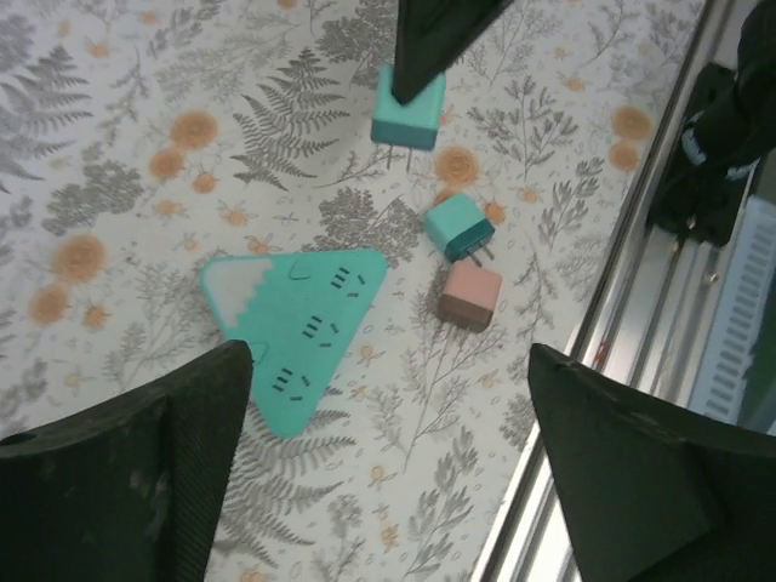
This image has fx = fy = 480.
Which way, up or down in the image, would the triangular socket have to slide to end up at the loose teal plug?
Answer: up
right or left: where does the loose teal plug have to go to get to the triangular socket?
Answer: left
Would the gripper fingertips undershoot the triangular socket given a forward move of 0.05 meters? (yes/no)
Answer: yes
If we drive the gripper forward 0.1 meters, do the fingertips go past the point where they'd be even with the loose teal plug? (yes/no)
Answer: no
